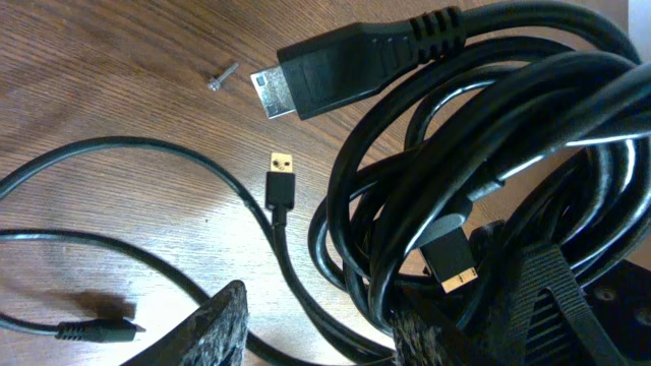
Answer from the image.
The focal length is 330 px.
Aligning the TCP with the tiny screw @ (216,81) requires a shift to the left.
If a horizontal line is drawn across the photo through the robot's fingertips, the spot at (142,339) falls below it.
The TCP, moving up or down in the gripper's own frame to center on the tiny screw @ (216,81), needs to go 0.040 m up.
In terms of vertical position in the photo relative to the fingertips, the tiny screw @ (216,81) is further up.
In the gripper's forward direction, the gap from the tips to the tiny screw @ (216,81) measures 0.132 m.
